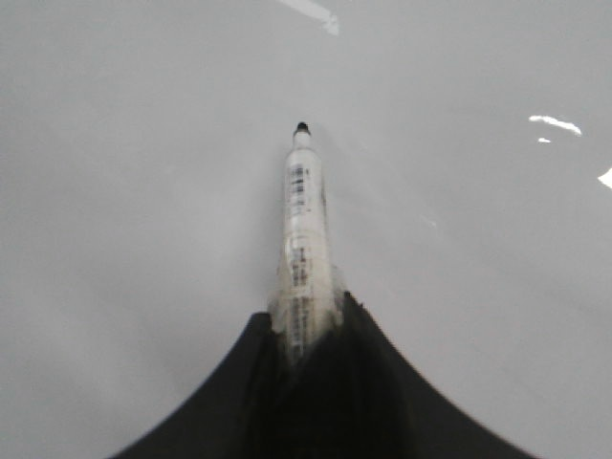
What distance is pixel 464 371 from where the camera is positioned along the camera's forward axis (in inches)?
7.71

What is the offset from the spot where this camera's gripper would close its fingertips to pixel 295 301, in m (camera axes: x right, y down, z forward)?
(-0.005, -0.011, 0.000)

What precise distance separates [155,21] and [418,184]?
16.3 centimetres

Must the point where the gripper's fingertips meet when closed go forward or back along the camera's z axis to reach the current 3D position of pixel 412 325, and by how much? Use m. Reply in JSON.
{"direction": "forward", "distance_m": 0.087}

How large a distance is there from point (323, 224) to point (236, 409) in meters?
0.116

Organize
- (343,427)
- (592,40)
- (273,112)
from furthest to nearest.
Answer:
1. (273,112)
2. (592,40)
3. (343,427)

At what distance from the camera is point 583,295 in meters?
0.174

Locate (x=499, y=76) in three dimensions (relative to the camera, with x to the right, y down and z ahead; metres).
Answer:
(0.079, -0.057, 0.190)

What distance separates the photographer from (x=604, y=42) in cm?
17.7

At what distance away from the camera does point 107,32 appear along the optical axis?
264mm

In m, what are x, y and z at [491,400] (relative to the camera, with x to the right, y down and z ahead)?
(0.076, 0.073, 0.192)

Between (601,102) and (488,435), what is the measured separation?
154mm

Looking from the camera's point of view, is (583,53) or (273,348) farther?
(583,53)

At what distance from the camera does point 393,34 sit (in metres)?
0.205

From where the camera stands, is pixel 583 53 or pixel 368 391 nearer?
pixel 368 391

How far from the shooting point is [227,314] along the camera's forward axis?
23.8 centimetres

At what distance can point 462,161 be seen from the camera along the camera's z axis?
0.195m

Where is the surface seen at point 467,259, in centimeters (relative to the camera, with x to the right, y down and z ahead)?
(6.6, 1.7, 19.1)

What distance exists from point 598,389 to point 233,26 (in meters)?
0.220

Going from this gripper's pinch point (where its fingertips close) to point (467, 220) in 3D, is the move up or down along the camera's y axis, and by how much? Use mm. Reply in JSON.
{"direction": "up", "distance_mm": 31}

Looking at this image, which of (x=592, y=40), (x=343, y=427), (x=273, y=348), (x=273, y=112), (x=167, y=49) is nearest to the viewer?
(x=343, y=427)

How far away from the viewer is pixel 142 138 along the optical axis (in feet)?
0.839

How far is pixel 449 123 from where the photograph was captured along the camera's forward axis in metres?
0.197

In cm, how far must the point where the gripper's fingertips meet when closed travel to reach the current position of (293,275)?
2.0

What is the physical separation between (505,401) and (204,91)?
0.643 ft

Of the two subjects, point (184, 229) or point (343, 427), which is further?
point (184, 229)

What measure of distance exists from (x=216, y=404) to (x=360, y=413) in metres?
0.023
